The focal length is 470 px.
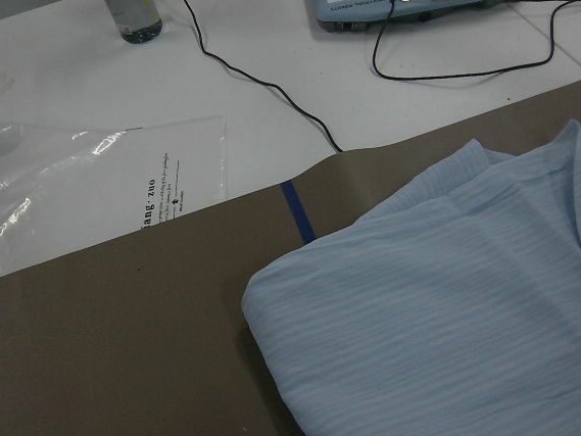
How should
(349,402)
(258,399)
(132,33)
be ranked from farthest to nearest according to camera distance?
(132,33) > (258,399) > (349,402)

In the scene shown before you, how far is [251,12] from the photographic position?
0.760 metres

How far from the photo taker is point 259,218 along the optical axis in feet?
1.267

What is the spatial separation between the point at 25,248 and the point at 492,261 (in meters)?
0.464

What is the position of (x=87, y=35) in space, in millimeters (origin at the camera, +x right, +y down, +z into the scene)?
(-339, -305, 792)

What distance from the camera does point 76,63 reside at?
0.746 m

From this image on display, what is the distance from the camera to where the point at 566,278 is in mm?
320

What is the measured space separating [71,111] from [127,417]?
0.505 m

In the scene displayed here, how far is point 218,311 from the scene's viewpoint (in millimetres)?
342

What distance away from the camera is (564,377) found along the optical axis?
0.282 meters

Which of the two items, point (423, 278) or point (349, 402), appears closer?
point (349, 402)

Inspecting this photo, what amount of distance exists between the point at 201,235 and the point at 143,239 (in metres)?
0.050

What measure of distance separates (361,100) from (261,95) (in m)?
0.134

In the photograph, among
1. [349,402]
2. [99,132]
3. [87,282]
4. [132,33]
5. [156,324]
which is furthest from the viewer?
[132,33]

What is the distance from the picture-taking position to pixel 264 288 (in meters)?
0.309

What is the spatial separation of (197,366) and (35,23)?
2.592 feet

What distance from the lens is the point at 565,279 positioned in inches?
12.59

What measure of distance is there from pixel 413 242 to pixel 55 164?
0.456 meters

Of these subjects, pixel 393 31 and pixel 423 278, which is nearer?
pixel 423 278

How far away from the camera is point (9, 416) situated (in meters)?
0.316

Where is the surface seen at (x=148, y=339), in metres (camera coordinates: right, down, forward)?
(-0.101, 0.087, 0.336)

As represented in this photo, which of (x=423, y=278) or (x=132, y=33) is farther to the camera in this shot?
(x=132, y=33)

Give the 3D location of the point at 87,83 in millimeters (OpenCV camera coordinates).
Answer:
(-304, -202, 709)
